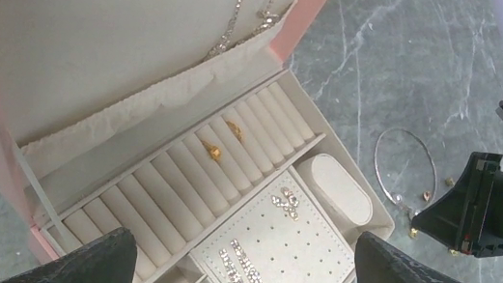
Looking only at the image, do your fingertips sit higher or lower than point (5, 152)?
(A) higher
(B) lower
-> (B)
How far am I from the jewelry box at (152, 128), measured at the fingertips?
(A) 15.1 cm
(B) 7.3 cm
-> (A)
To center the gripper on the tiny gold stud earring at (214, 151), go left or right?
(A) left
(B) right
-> (A)
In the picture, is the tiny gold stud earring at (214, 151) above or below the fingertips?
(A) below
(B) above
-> (B)
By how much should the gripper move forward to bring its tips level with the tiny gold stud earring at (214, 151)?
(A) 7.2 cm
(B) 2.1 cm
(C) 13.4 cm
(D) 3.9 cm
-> (C)
